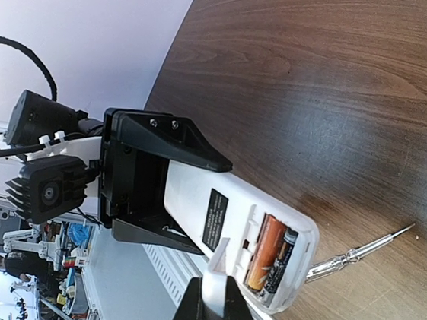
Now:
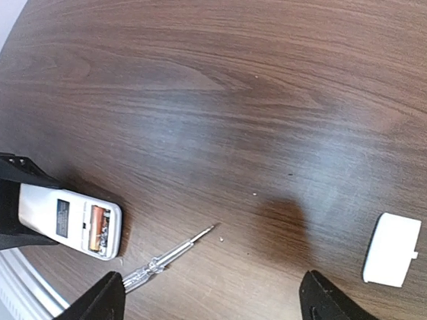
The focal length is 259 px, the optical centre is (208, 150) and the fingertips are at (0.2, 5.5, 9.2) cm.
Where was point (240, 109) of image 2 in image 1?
out of view
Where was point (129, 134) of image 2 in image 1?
[339, 132]
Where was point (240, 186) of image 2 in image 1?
out of view
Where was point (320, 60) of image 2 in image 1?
out of view
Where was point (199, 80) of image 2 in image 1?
[407, 89]
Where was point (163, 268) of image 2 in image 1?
[359, 260]
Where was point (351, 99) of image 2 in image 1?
out of view
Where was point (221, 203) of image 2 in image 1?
[423, 204]
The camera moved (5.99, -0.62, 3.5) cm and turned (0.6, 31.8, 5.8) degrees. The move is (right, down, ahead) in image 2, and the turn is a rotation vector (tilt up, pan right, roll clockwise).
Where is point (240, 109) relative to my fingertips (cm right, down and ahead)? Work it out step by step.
In image 1: out of view, so can't triangulate
Depth by eye ≈ 20.2 cm
Right of the camera = (x - centre x) * depth / focal length = (240 - 208) * 20.2 / 259 = 2.5 cm
Down from the camera = (y - centre y) * depth / focal length = (109 - 150) * 20.2 / 259 = -3.2 cm
From the fingertips = (right, down, depth) - fingertips = (2.5, -3.2, 20.2) - (0.2, 5.5, 9.2) = (2.3, -8.7, 11.0) cm
Is that point where the fingertips would close? no
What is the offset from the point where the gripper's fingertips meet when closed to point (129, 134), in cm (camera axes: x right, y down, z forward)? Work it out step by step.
In image 1: (339, 132)
Lens distortion: too large to triangulate
Depth by eye ≈ 23.8 cm
Right of the camera ≈ -7.5 cm
Down from the camera ≈ -1.5 cm
From the fingertips = (right, down, depth) - fingertips = (-7.5, -1.5, 23.8) - (0.2, 5.5, 9.2) = (-7.7, -7.0, 14.6) cm
Is that point where the fingertips would close? no
